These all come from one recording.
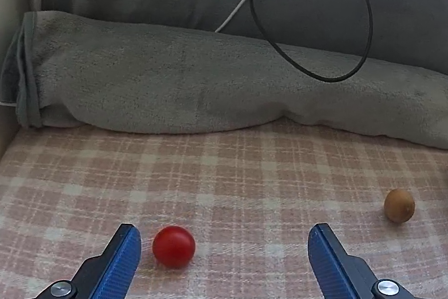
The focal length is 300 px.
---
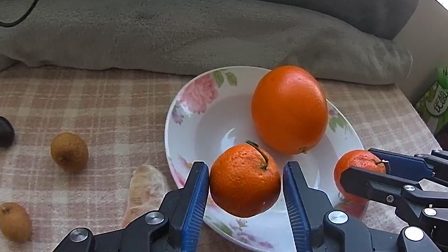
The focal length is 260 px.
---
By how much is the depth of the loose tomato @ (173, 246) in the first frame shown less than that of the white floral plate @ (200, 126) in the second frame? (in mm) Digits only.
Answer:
39
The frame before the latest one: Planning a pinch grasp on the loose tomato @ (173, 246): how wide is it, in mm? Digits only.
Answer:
25
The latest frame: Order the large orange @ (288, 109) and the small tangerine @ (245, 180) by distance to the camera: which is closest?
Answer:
small tangerine
